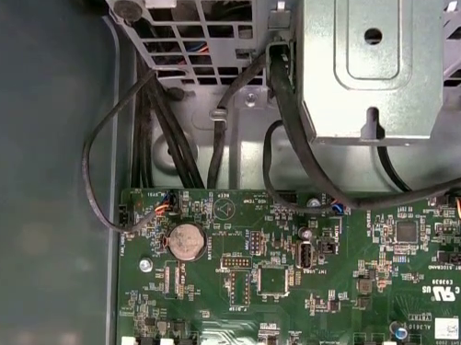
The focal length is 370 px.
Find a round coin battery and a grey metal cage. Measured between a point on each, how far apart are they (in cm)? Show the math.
Round coin battery: at (187, 241), depth ≈ 20.1 cm
Grey metal cage: at (373, 66), depth ≈ 12.4 cm
Offset in the image plane ≈ 10.0 cm
Depth offset = 20.1 − 12.4 = 7.7 cm
Straight-line distance = √(offset in the image plane² + depth offset²) = √(10.0² + 7.7²) = 12.6 cm
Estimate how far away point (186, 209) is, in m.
0.208
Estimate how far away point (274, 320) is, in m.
0.204
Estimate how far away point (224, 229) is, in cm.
20.7
